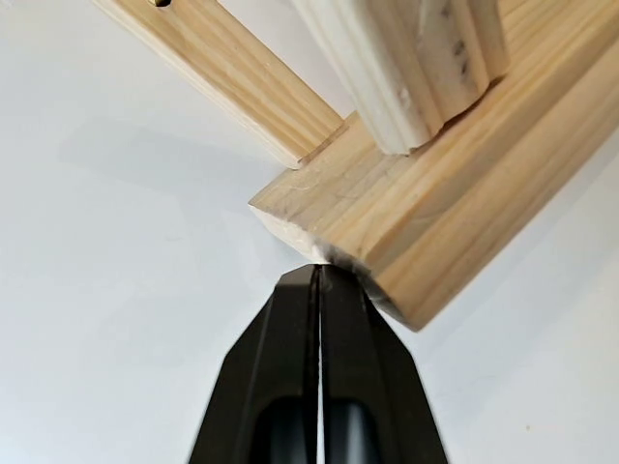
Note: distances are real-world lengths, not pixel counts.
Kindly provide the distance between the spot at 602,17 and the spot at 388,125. 6.6 centimeters
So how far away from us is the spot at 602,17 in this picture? 7.5 centimeters
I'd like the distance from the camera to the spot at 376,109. 7.2 centimeters
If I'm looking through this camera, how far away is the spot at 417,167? 7.7 centimeters
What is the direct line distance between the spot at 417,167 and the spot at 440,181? 0.9 centimeters
